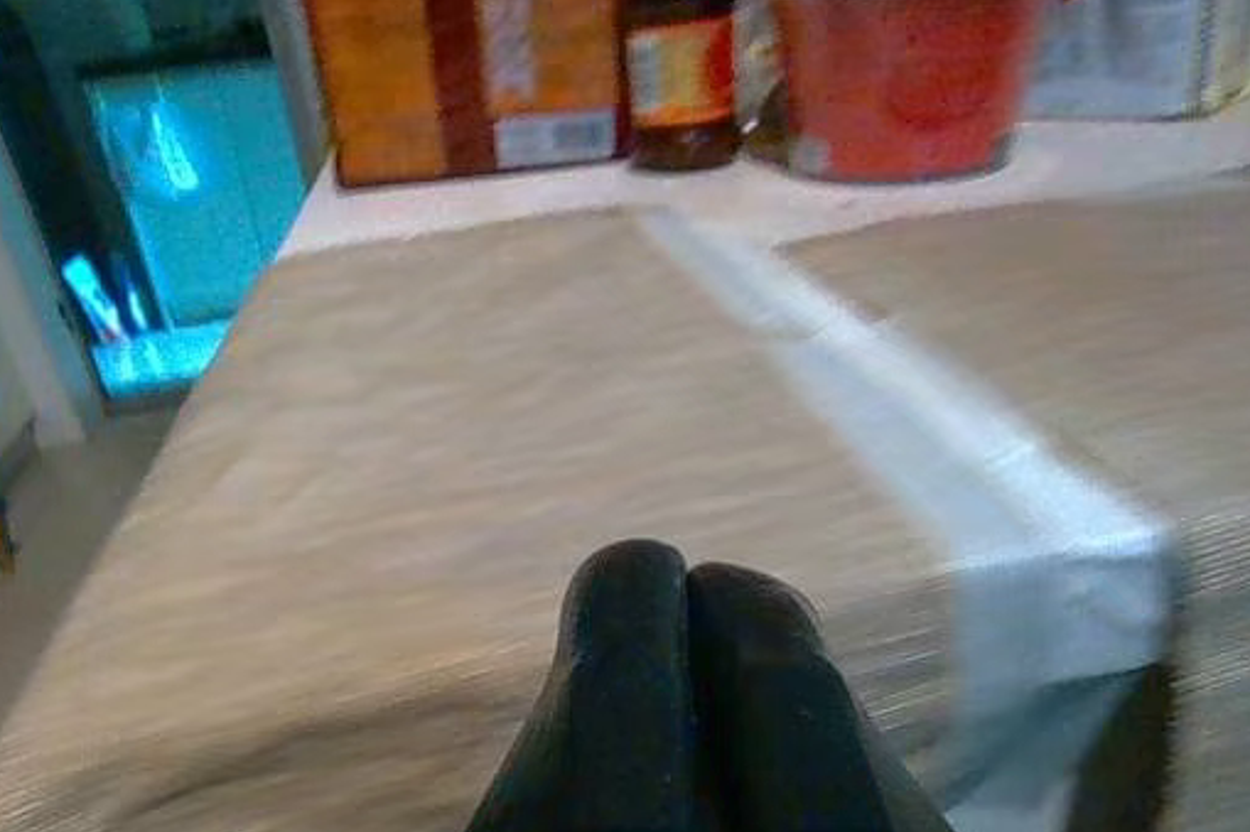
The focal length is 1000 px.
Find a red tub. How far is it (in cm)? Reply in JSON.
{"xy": [904, 57], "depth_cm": 42.8}
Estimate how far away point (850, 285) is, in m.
0.343
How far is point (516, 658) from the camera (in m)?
0.187
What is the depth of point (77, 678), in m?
0.189
